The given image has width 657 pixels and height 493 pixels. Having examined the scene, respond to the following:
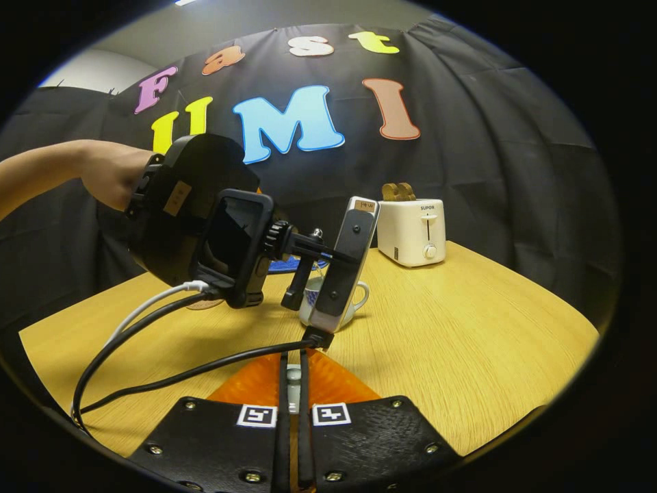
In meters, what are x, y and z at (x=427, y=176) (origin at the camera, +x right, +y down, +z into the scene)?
(0.349, -0.269, 0.668)

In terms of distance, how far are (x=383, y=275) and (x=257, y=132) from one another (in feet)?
2.071

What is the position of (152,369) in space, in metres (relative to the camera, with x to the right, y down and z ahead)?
(-0.213, 0.179, 0.166)

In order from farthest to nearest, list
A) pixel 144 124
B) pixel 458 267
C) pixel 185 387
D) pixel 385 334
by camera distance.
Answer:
pixel 144 124 → pixel 458 267 → pixel 385 334 → pixel 185 387

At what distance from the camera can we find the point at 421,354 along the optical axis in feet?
0.666

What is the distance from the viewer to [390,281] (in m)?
0.423

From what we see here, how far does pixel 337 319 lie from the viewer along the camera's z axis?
13.2 centimetres

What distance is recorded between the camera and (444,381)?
152 millimetres

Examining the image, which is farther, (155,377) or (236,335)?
(236,335)

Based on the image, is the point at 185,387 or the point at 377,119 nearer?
the point at 185,387

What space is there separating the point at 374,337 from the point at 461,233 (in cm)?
64.8

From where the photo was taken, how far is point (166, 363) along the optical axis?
185 mm

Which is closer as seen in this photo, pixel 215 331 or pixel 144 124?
pixel 215 331

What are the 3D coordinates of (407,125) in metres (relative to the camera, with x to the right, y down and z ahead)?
(0.299, -0.474, 0.628)

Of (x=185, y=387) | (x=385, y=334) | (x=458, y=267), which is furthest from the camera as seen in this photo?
(x=458, y=267)

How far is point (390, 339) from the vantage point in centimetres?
24.1

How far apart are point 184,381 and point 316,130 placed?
77.0 cm

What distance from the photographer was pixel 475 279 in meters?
0.368

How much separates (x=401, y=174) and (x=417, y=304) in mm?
515

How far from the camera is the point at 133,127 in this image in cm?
55.1

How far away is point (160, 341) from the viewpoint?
0.232 meters

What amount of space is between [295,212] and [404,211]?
35.3 centimetres

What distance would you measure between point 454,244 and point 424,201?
30.8cm
